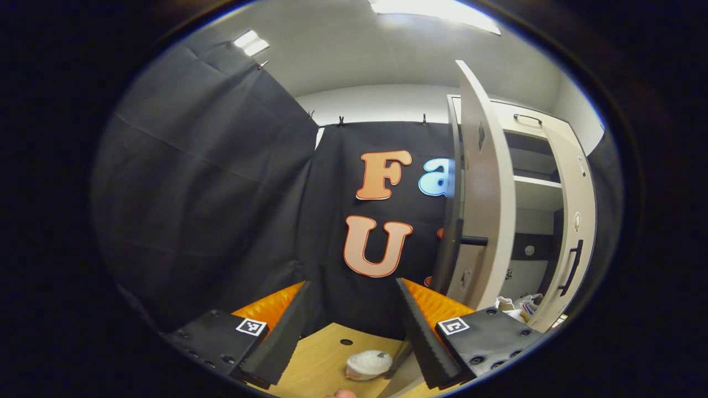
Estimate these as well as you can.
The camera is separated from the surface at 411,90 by 1.386 m.
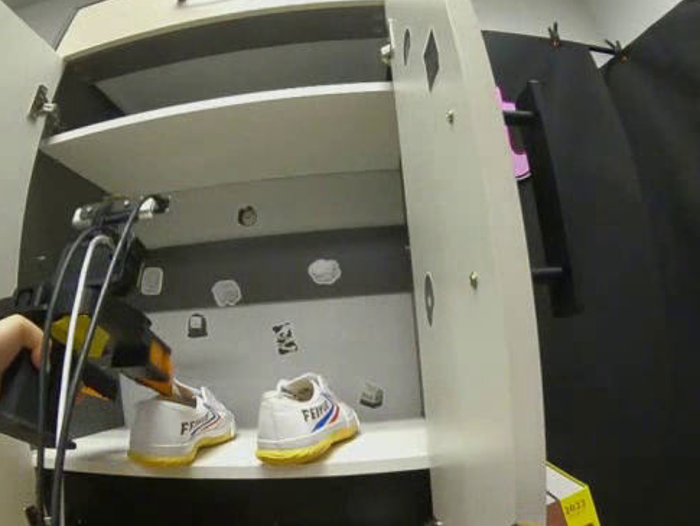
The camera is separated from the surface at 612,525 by 0.723 m.
